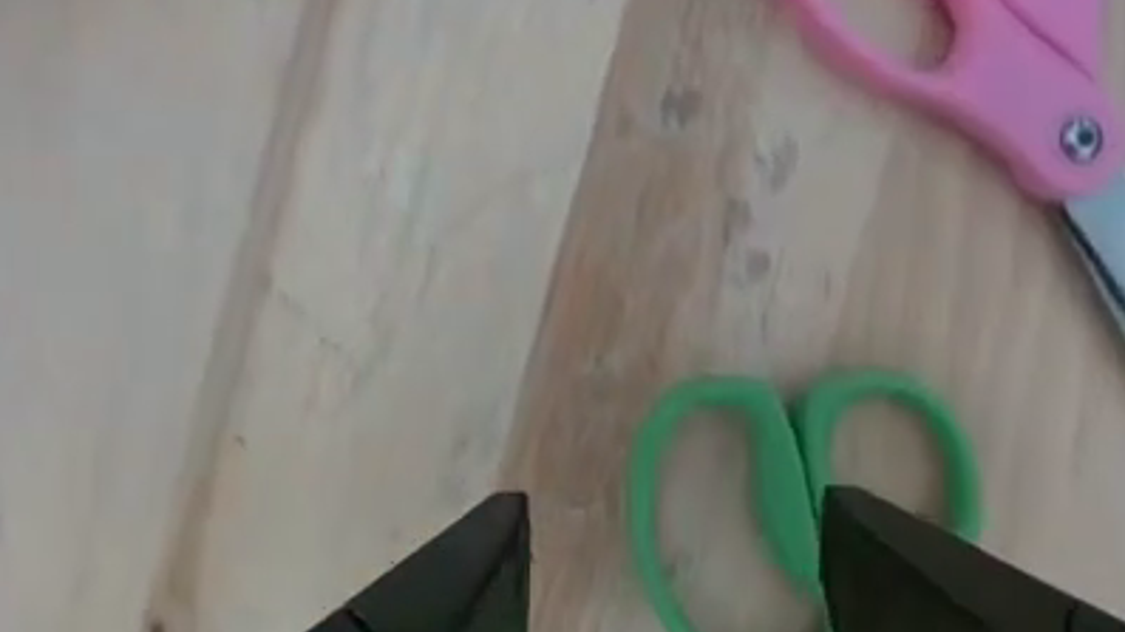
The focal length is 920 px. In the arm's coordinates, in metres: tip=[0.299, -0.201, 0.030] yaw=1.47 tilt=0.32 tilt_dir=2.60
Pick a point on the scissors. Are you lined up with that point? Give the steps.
Scissors: at (1013, 89)
Where the gripper would land: (614, 466)
Gap right in the picture ≈ 0.061 m
Gap up in the picture ≈ 0.059 m
Picture right, in the arm's axes = (cos(yaw), sin(yaw)) = (cos(1.47), sin(1.47)) = (0.101, 0.995)
Picture up, in the arm's axes = (-sin(yaw), cos(yaw)) = (-0.995, 0.101)
Move = gap right × picture right + gap up × picture up = 0.061 × (0.101, 0.995) + 0.059 × (-0.995, 0.101) = (-0.053, 0.067) m
Target = tip + move = (0.299, -0.201) + (-0.053, 0.067) = (0.246, -0.134) m
Distance to move = √((-0.053)² + 0.067²) = 0.085 m
Lined up (within 0.02 m)? 0.085 ≥ 0.02, so no
